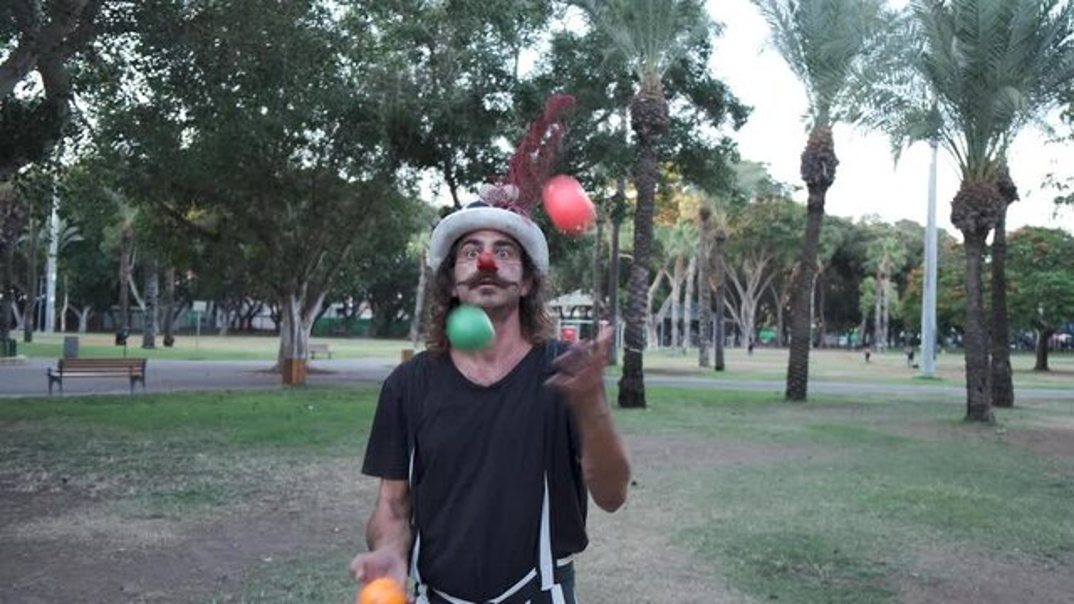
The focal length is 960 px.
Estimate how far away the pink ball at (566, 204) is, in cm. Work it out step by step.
Edges: (551, 178), (584, 232)
True span ≈ 17.1 cm
Span in pixels = √((584 - 551)² + (232 - 178)²) = 63 px
Distance = focal length · true span / span in pixels = 960 · 17.1 / 63 = 260.6 cm
